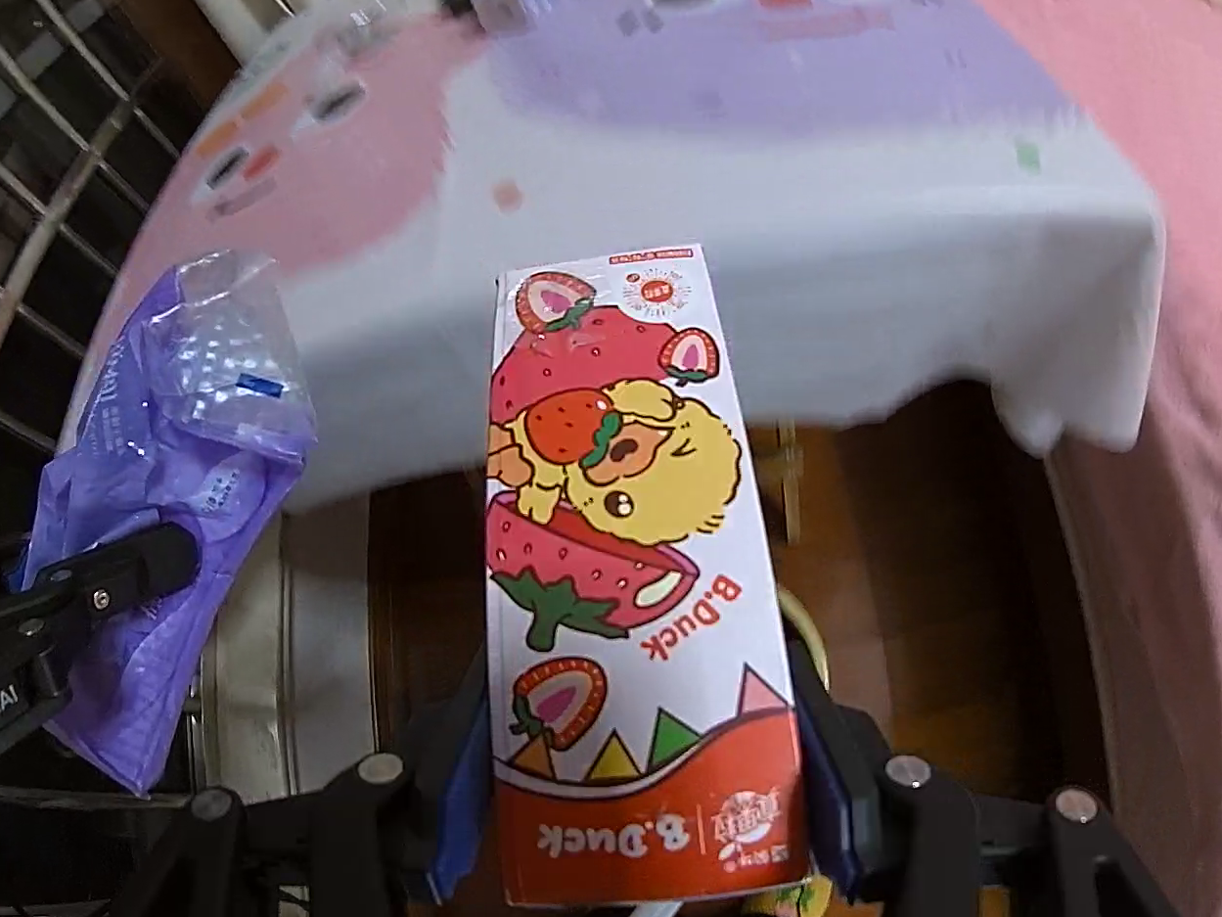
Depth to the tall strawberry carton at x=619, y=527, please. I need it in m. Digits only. 0.105
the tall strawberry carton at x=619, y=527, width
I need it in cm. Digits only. 4.9
